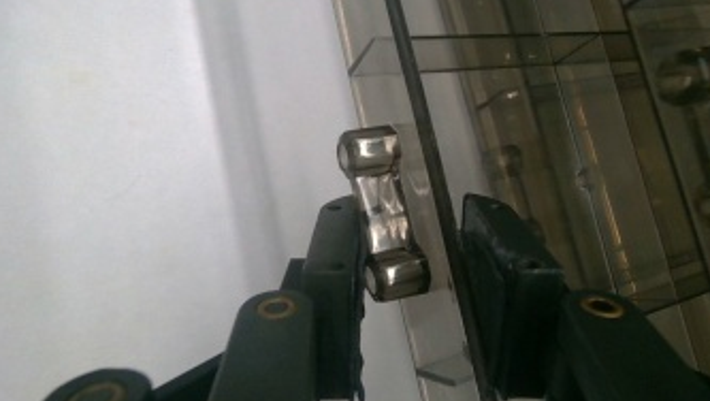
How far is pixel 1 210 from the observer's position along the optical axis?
130 mm

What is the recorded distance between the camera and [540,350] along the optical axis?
0.073 meters

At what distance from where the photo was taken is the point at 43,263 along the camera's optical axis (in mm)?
130

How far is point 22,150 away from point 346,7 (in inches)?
4.40

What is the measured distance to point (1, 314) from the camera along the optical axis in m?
0.126

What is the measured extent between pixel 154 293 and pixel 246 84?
71mm

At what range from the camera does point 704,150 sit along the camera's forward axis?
0.087 m

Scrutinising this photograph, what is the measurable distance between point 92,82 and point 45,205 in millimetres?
39

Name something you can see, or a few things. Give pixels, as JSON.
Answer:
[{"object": "shiny metal drawer handle", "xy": [382, 212]}]

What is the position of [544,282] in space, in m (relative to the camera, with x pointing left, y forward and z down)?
(-0.029, 0.070, 0.013)

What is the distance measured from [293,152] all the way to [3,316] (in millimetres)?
91

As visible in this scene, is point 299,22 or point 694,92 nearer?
point 694,92

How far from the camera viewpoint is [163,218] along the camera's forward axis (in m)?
0.140

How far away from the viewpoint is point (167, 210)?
0.140m

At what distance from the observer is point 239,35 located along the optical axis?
0.156m

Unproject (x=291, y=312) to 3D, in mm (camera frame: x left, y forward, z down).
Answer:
(9, 67, 16)

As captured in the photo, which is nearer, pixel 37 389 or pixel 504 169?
pixel 37 389

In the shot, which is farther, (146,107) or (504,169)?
(504,169)
